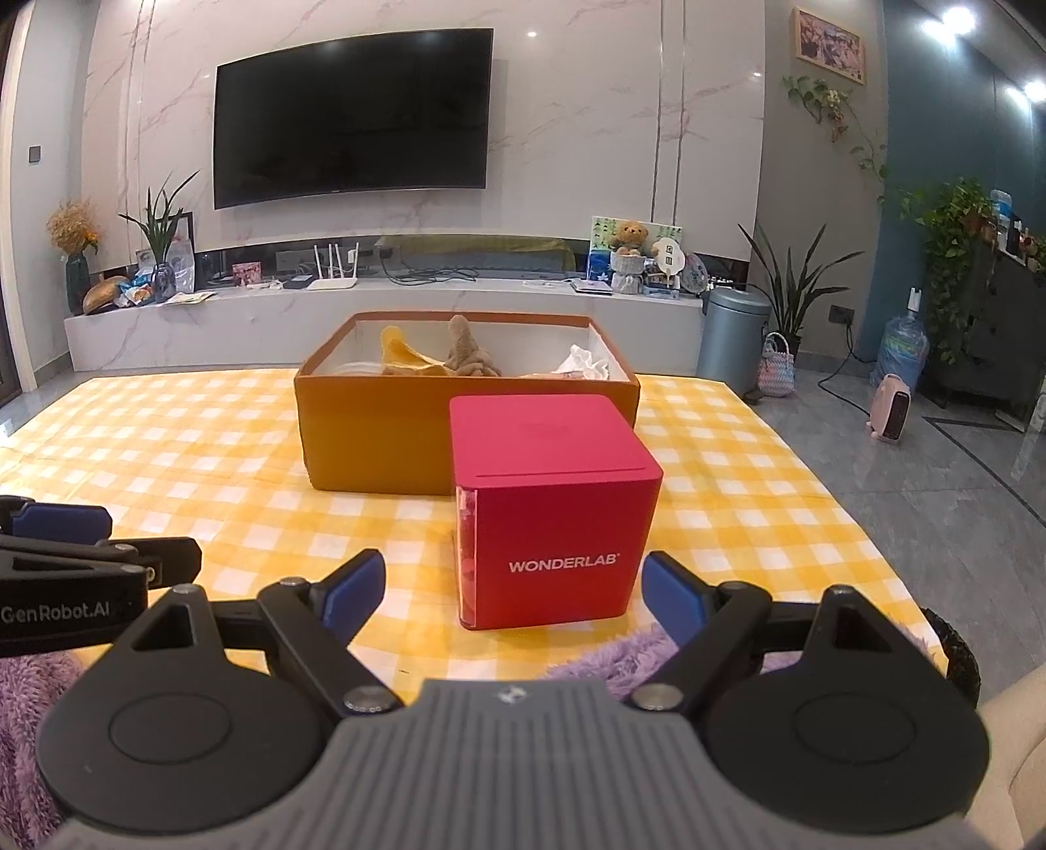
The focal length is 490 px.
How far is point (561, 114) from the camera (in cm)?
163.7
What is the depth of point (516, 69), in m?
1.54
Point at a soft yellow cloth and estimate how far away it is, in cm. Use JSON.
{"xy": [201, 452], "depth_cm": 47.2}
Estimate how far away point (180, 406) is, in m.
0.57
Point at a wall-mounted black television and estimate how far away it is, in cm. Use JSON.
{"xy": [386, 110], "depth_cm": 153.7}
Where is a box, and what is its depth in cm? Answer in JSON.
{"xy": [557, 485], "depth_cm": 25.7}
